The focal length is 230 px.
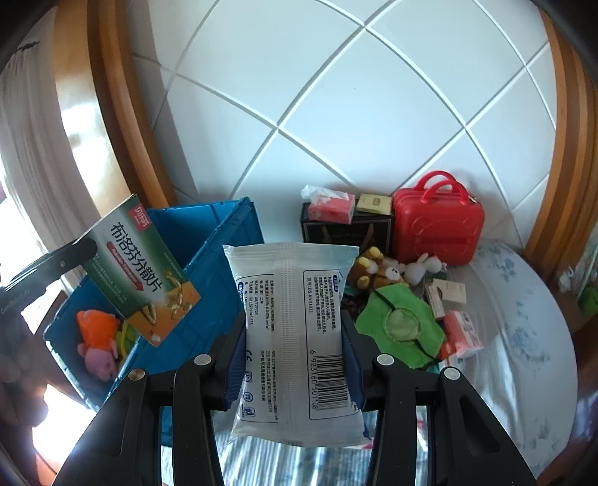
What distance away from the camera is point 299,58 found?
46.4 centimetres

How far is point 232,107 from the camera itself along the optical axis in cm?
58.6

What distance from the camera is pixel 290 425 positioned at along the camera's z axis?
80 mm

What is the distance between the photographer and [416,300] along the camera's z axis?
50.0 centimetres

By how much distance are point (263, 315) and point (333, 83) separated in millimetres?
654

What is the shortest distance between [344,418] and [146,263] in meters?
0.22

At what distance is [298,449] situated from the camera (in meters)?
0.35

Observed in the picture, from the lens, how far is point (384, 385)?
0.06 m

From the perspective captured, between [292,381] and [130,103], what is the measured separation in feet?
2.80

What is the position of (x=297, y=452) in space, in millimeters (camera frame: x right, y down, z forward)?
(5, 411, 348)

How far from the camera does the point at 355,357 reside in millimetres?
79

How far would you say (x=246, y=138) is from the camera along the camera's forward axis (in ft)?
2.14

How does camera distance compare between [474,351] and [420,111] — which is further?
[420,111]

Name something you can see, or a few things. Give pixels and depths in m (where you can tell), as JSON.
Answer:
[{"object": "pink pack", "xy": [463, 332], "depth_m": 0.403}, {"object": "black box", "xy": [344, 228], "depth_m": 0.655}, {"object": "red toy suitcase", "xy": [437, 223], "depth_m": 0.551}, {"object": "green cloth pouch", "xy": [400, 325], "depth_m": 0.468}, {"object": "white wipes packet", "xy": [294, 329], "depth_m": 0.102}, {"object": "crate", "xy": [219, 256]}]

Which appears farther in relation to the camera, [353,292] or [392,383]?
[353,292]

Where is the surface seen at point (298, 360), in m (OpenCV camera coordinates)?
(0.002, 0.047, 0.095)

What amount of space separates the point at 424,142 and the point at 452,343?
56.8 centimetres

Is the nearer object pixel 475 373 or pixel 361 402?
pixel 361 402
